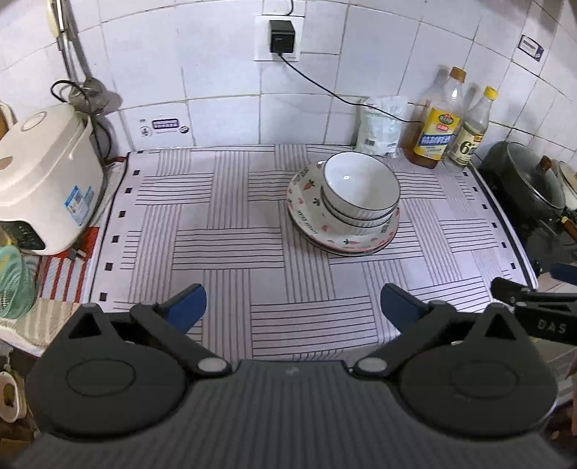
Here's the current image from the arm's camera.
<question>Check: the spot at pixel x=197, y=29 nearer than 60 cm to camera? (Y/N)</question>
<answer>Y</answer>
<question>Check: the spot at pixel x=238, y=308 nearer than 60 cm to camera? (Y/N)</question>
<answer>Y</answer>
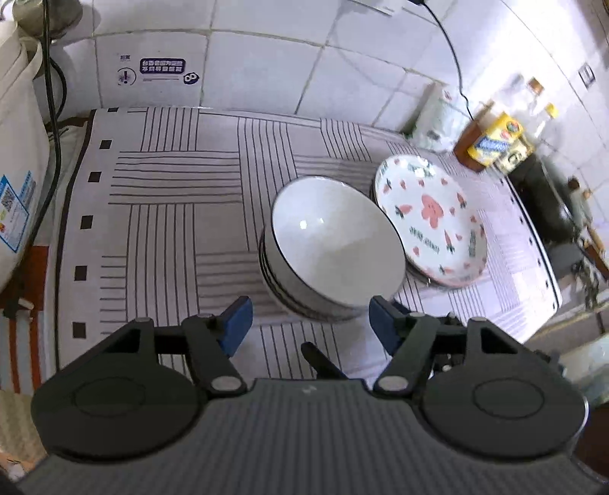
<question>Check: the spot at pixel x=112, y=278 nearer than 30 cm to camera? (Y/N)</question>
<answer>Y</answer>
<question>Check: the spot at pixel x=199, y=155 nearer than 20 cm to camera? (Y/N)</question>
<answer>N</answer>
